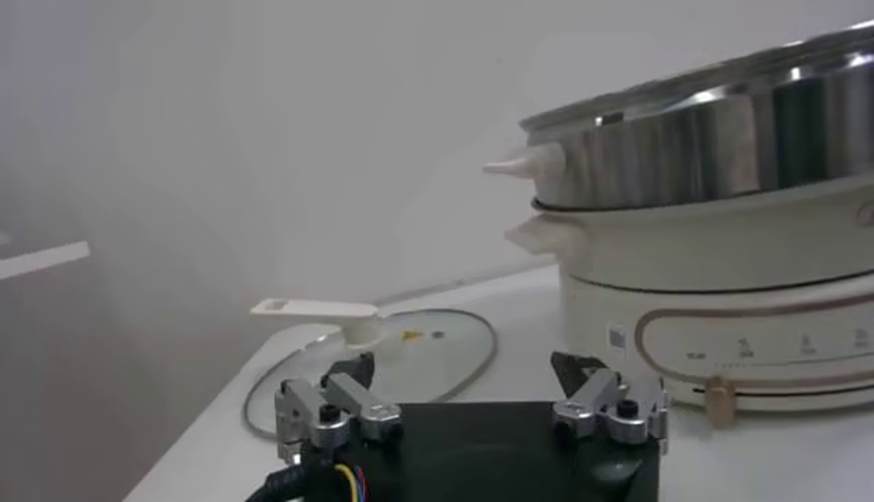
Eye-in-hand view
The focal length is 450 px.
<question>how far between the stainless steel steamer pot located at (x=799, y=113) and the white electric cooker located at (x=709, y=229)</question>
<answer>2.8 inches</answer>
